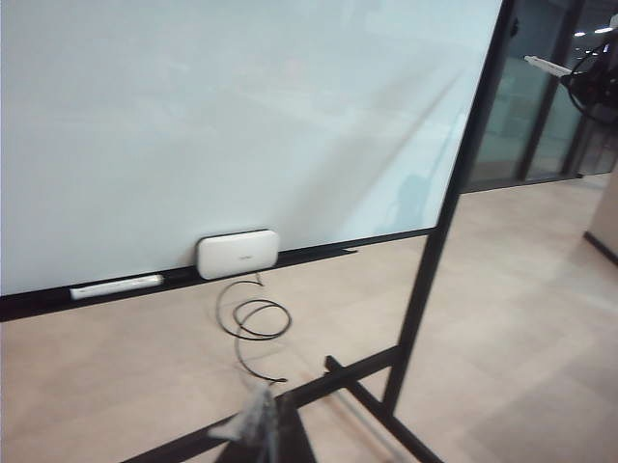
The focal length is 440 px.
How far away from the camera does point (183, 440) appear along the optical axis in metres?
0.785

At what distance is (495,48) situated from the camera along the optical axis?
2.769 feet

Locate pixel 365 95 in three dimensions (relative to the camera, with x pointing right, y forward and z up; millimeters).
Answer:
(78, 711, 224)

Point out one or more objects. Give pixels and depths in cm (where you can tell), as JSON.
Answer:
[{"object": "black cable", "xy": [253, 323]}, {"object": "marker pen", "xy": [546, 66]}, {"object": "whiteboard", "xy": [194, 116], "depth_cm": 55.5}]

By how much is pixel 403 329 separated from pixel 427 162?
0.462m

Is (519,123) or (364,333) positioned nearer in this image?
(364,333)

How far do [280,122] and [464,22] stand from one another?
1.339 feet

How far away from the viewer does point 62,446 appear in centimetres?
110.9

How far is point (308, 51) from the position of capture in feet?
2.024

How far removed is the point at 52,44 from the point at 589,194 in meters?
5.442

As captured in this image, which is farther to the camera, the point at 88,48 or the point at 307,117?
the point at 307,117

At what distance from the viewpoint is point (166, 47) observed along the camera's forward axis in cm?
50.4

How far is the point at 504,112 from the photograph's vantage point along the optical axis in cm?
393.2

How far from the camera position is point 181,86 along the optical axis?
20.89 inches

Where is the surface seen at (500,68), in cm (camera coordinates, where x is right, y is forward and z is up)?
(36.0, 86.5, 32.4)

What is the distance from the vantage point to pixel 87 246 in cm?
54.1

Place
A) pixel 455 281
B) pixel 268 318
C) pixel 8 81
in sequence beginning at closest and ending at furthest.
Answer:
1. pixel 8 81
2. pixel 268 318
3. pixel 455 281

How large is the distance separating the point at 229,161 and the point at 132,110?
0.142m
